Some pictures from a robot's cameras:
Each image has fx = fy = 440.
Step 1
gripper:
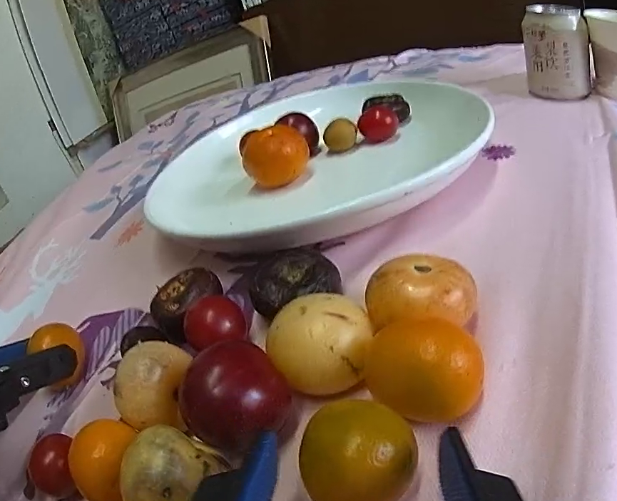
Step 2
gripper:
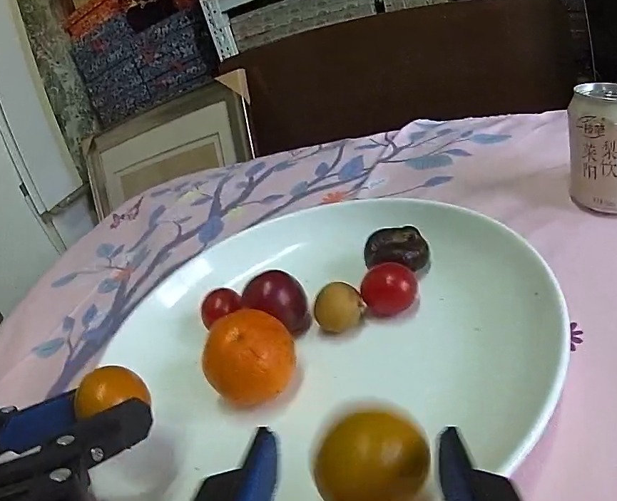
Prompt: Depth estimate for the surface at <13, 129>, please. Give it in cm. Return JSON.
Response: {"value_cm": 114.6}

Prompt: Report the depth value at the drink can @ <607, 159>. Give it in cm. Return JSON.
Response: {"value_cm": 24.5}

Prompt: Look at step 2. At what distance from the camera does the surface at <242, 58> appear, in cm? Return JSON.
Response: {"value_cm": 110.4}

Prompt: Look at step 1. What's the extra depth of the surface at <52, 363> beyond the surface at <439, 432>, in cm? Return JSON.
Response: {"value_cm": 6.2}

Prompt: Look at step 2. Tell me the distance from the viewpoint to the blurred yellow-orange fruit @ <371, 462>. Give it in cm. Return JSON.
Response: {"value_cm": 11.8}

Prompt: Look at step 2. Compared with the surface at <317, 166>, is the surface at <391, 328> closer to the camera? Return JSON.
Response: {"value": true}

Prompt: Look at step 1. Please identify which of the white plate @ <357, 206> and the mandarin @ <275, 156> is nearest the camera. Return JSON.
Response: {"value": "white plate"}

